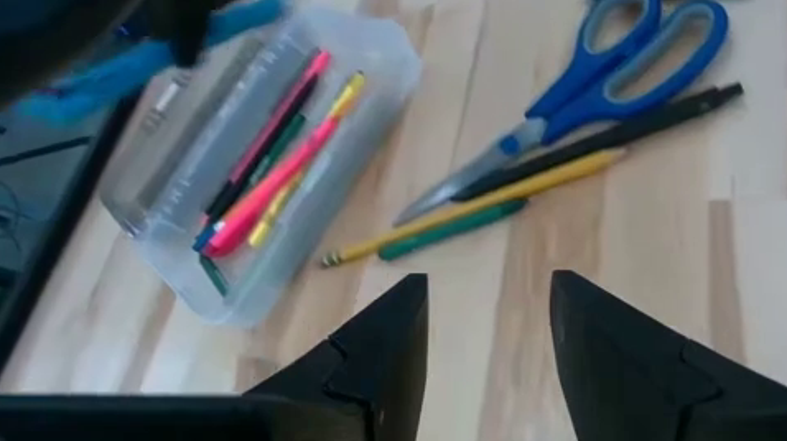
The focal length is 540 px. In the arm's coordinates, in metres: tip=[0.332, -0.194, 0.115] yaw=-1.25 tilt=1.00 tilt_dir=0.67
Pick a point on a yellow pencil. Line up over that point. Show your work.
Yellow pencil: at (493, 196)
Spot straight below the gripper: (627, 410)
Gap right in the picture ≈ -0.046 m
Gap up in the picture ≈ 0.108 m
Picture right, in the arm's axes = (cos(yaw), sin(yaw)) = (cos(-1.25), sin(-1.25)) = (0.315, -0.949)
Picture up, in the arm's axes = (-sin(yaw), cos(yaw)) = (0.949, 0.315)
Move = gap right * picture right + gap up * picture up = -0.046 * (0.315, -0.949) + 0.108 * (0.949, 0.315) = (0.088, 0.078) m
New position = tip + move = (0.332, -0.194) + (0.088, 0.078) = (0.420, -0.116) m
Distance to move = sqrt(0.088^2 + 0.078^2) = 0.118 m
Already lined up (within 0.02 m)? 0.118 >= 0.02, so no
